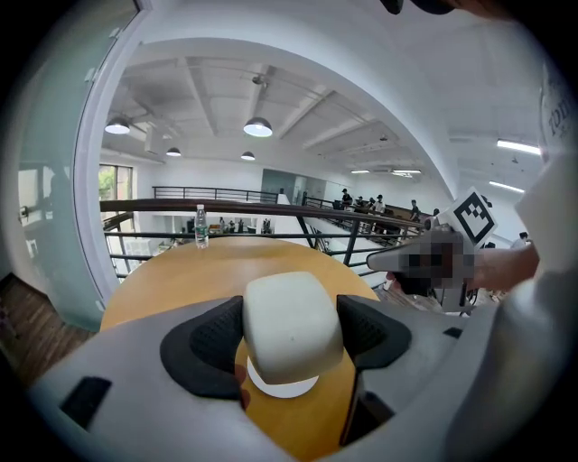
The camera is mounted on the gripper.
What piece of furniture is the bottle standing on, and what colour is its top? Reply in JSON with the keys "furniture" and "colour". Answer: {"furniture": "table", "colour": "light orange-brown"}
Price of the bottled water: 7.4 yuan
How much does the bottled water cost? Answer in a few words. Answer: 7.4 yuan
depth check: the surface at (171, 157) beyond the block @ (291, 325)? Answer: yes
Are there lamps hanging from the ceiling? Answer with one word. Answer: Yes
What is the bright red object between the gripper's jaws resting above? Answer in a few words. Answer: It's off-white, not red; above a white plate.
